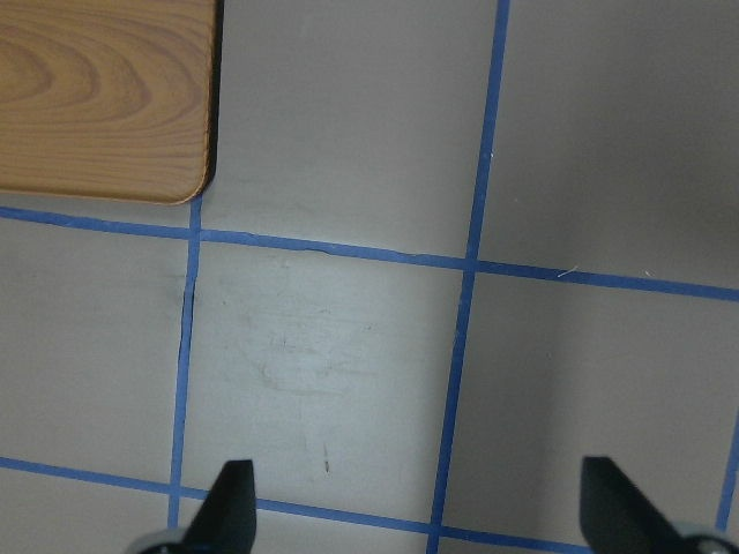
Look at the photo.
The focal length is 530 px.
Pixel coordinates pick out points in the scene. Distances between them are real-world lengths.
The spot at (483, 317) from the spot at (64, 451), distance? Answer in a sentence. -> I'd say 406 mm.
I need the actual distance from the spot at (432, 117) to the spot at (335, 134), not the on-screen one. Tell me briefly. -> Roughly 82 mm.
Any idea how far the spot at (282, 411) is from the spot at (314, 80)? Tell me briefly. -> Somewhere around 288 mm.
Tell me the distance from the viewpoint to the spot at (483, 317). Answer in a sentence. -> The camera is 454 mm from the spot at (483, 317).
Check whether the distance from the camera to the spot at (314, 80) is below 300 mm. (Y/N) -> N.
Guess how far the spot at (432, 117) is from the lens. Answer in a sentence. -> The camera is 441 mm from the spot at (432, 117).
